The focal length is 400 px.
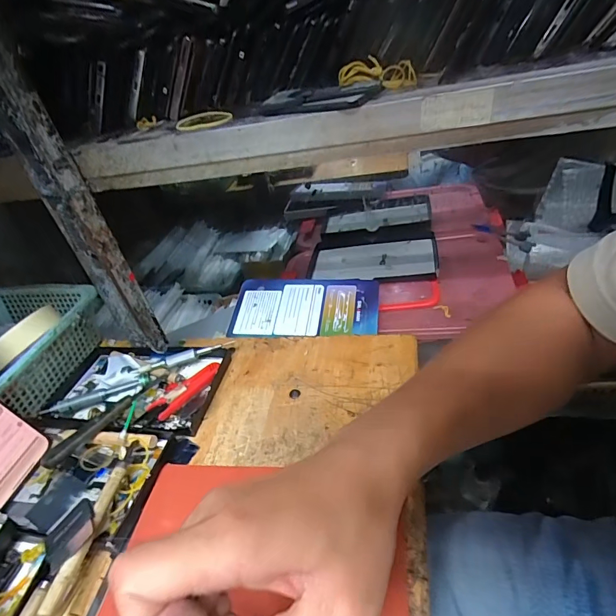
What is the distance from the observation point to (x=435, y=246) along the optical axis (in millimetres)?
573

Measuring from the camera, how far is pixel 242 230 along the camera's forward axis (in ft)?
2.821

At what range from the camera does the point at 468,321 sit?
0.469 meters

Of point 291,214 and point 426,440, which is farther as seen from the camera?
point 291,214

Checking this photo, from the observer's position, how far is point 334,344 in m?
0.436

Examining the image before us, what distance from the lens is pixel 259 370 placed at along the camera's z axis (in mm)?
428

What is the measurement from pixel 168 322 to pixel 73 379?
244 mm

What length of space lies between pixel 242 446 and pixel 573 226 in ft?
1.988

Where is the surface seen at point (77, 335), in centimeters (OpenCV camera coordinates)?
(-26.6, 3.2, 46.3)

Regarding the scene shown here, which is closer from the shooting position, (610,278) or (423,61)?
(610,278)

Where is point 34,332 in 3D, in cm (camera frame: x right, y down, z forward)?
(-28.5, 2.5, 41.9)

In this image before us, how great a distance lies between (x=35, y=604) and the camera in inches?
10.82

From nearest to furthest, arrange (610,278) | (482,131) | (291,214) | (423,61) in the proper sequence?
(610,278) → (482,131) → (423,61) → (291,214)

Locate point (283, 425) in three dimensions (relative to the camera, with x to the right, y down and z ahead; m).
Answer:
(-0.022, 0.107, 0.366)

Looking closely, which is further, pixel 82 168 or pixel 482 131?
pixel 82 168

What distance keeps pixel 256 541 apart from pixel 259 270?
600 mm

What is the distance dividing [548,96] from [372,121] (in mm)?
119

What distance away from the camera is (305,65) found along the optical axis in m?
0.346

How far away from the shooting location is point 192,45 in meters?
0.347

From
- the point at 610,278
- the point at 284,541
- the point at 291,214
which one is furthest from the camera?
the point at 291,214

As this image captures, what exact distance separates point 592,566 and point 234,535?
370 millimetres

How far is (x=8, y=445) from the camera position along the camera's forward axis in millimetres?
354

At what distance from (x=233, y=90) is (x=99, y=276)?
0.728 ft
